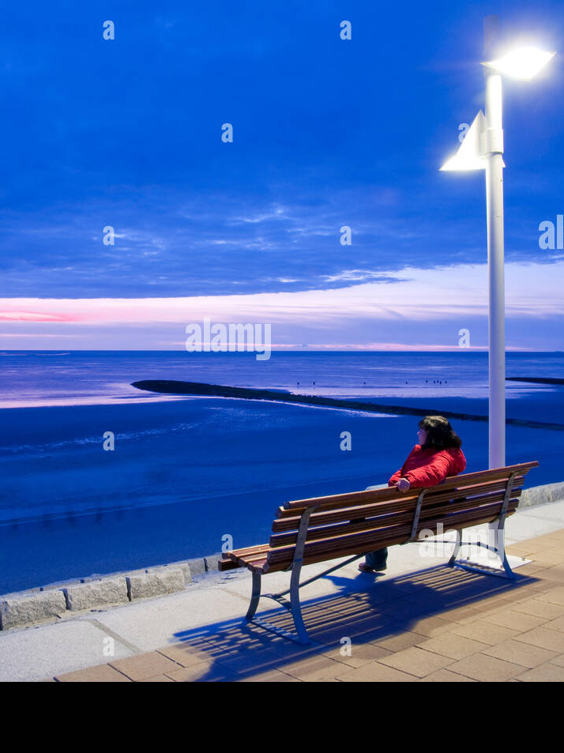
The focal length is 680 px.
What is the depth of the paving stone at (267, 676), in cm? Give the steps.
Edges: (240, 680), (301, 680)
Real size ≈ 36.1 cm
Size in the image = 301 - 240 = 61 px
Depth = focal length * real size / size in the image = 680 * 36.1 / 61 = 402.4 cm
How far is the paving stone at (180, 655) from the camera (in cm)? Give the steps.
Edges: (156, 651), (211, 657)
Real size ≈ 35.1 cm
Size in the image = sqrt((211 - 156)^2 + (657 - 651)^2) = 55 px
Depth = focal length * real size / size in the image = 680 * 35.1 / 55 = 434.0 cm
